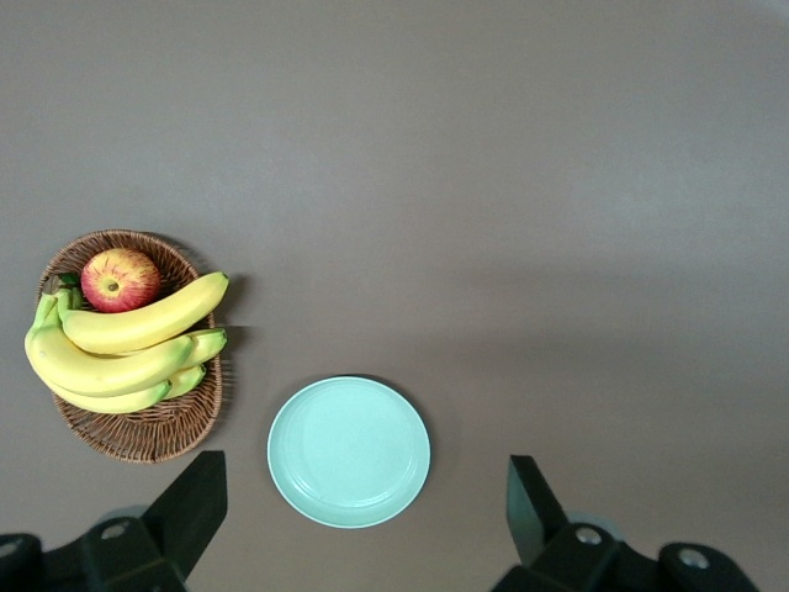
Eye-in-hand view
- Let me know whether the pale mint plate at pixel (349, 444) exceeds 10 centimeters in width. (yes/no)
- yes
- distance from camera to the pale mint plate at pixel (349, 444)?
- ~23.7 inches
